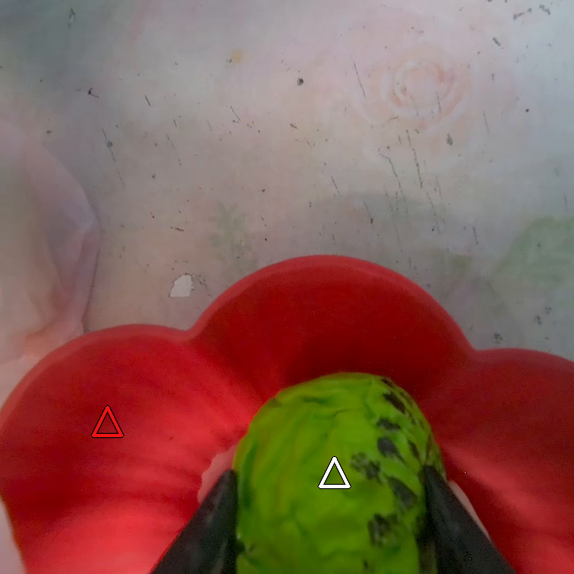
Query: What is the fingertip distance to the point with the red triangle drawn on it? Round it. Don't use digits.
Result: Eight centimetres.
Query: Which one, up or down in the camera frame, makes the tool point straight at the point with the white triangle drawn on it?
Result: Up.
